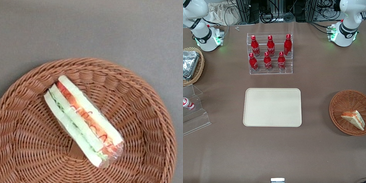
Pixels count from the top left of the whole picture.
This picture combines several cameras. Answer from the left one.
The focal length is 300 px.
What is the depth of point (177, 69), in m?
0.484
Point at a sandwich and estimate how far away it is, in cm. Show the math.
Pixel: (84, 121)
Edges: (68, 133), (98, 109)
Apparent size = sqrt((98 - 68)^2 + (133 - 109)^2) = 38 px
Actual size: about 5.2 cm
Depth = focal length * actual size / apparent size = 300 * 5.2 / 38 = 41.1 cm
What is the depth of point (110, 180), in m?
0.512
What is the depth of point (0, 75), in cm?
49.2
